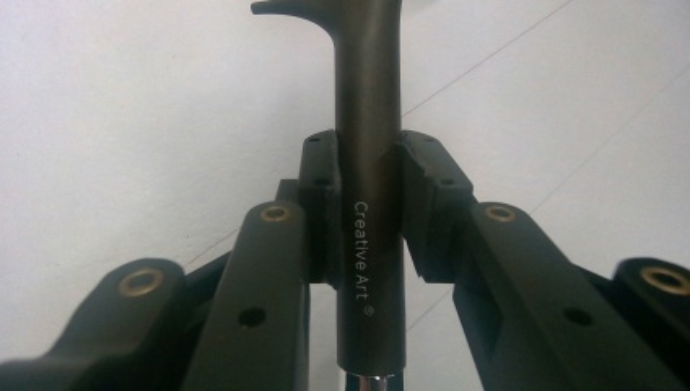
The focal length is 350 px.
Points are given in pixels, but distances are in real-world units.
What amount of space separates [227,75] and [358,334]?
0.181m

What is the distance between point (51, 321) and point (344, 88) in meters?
0.174

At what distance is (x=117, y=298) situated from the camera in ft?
0.192

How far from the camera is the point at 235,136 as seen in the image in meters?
0.203

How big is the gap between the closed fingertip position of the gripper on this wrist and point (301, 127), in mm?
111

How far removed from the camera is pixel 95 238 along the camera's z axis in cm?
17.6

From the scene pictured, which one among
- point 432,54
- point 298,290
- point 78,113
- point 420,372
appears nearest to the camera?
point 298,290

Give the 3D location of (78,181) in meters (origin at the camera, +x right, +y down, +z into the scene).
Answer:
(-0.141, -0.008, 0.185)

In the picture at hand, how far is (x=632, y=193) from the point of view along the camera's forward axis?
8.37 inches

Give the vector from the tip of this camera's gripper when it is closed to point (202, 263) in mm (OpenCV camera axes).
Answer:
(-76, 38, 69)

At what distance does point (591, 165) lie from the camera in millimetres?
217

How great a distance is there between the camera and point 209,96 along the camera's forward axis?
210 millimetres

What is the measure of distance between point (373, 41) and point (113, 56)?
19.8cm

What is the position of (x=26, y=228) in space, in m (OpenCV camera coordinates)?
(-0.159, 0.016, 0.175)

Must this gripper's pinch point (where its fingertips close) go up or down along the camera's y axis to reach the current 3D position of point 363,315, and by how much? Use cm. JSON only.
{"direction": "down", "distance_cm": 3.7}

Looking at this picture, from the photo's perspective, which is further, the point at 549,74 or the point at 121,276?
the point at 549,74

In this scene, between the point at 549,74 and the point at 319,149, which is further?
the point at 549,74

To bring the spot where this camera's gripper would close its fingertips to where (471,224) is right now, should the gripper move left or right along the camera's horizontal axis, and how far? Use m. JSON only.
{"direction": "right", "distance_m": 0.023}

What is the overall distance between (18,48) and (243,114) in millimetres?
140

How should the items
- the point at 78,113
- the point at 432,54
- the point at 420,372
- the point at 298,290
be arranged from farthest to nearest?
the point at 432,54, the point at 78,113, the point at 420,372, the point at 298,290

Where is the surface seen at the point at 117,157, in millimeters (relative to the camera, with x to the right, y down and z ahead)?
(-124, -21, 192)

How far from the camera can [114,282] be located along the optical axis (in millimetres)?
62

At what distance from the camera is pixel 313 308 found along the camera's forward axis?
0.174m

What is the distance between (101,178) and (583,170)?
0.277 m

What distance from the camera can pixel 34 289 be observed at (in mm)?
165

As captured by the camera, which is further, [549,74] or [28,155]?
[549,74]

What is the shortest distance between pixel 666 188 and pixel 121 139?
0.324 m
